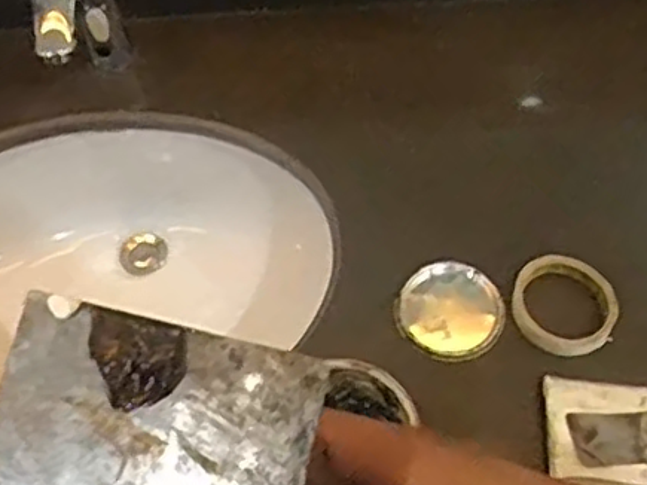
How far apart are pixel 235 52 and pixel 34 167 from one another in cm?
26.2

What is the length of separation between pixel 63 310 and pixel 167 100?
71.5 cm

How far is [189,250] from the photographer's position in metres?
1.002

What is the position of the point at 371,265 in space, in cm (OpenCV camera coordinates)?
(5.5, 2.6, 95.9)

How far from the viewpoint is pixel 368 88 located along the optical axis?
0.905 metres

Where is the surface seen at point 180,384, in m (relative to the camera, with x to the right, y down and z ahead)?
(-0.039, 0.039, 0.235)

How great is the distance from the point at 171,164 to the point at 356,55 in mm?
255

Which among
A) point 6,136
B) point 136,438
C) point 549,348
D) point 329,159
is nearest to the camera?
point 136,438

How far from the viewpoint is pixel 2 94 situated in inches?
36.44

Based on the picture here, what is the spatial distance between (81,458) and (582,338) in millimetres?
585

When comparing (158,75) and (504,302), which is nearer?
(504,302)

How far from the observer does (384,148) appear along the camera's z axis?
92.6 centimetres

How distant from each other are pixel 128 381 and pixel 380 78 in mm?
711

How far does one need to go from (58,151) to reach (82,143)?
0.027 meters

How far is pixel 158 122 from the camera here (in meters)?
0.864

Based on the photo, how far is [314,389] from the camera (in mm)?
231

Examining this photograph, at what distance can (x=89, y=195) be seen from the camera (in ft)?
3.241

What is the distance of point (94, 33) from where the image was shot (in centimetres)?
87.8

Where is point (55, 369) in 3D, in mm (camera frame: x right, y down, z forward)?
(-74, 35, 241)

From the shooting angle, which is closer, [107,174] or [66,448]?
[66,448]

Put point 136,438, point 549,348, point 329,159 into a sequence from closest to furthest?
point 136,438, point 549,348, point 329,159

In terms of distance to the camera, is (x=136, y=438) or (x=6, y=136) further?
(x=6, y=136)

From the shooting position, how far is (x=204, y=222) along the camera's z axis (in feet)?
3.325
